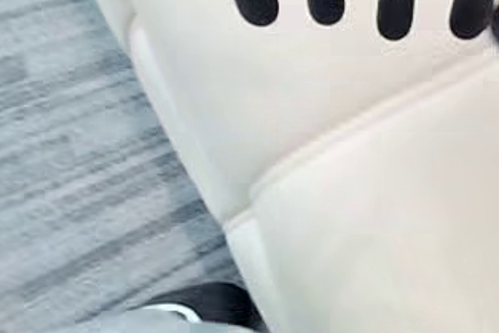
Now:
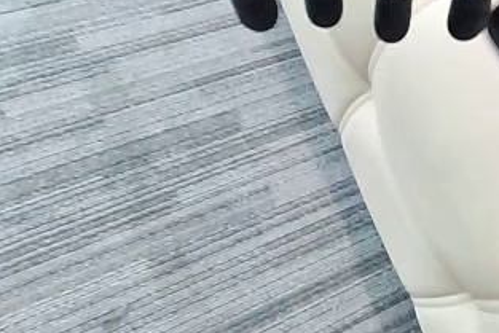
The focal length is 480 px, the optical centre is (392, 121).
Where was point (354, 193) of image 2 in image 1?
[167, 140]
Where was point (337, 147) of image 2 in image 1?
[143, 93]
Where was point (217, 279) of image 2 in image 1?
[5, 239]
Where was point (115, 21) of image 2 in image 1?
out of view
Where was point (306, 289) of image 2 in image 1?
[116, 240]
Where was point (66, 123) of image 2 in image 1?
out of view
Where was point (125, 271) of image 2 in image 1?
out of view
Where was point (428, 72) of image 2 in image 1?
out of view
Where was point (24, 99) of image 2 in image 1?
out of view
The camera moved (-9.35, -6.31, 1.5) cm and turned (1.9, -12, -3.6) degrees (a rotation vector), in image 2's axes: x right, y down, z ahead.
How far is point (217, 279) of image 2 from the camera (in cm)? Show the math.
In image 1: (5, 239)
Lens distortion: small
Corrected for the turn = (5, 239) rotated by (-1.9, 12, 3.6) degrees = (141, 221)
Parallax in x = 141 - 217 = -76 px
Pixels from centre = 141 - 392 = -251 px
Depth = (focal length · move right - pixels from centre · move ahead) / parallax = (480 · (-9.35) - (-251) · 1.5) / (-76) = (-4488 - (-376.5)) / (-76) = -4111.5 / (-76) = 54.1 cm
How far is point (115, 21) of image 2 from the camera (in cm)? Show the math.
In image 1: out of view, so can't triangulate
Depth by eye ≈ 62.7 cm
